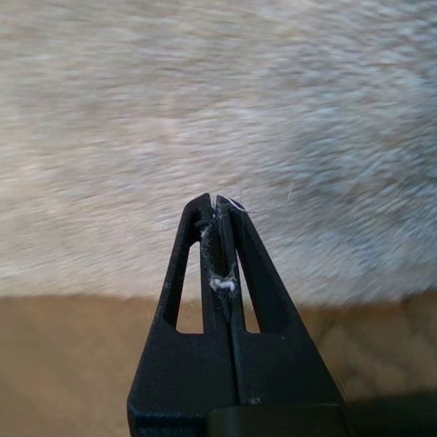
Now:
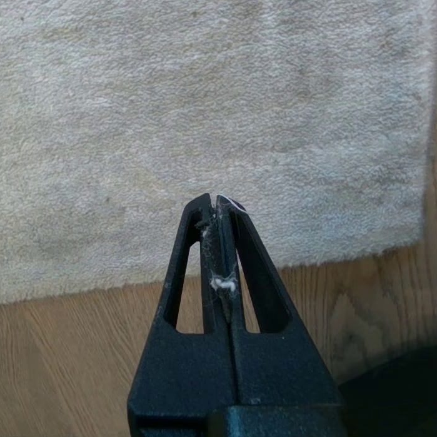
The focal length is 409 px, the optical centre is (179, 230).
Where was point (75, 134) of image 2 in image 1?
out of view
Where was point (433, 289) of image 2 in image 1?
out of view
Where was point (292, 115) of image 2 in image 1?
[176, 37]
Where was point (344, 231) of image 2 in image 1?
[320, 265]
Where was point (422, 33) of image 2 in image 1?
out of view
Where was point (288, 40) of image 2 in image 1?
out of view
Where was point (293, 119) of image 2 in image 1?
[182, 46]
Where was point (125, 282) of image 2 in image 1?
[6, 295]
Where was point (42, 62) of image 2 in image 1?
out of view
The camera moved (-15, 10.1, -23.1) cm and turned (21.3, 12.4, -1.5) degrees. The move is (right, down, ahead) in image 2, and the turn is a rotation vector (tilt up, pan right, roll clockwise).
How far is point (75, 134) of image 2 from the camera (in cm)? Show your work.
In image 1: out of view, so can't triangulate
Estimated depth ≈ 42.5 cm
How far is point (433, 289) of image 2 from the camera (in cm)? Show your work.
In image 1: out of view, so can't triangulate
Estimated depth ≈ 49.0 cm
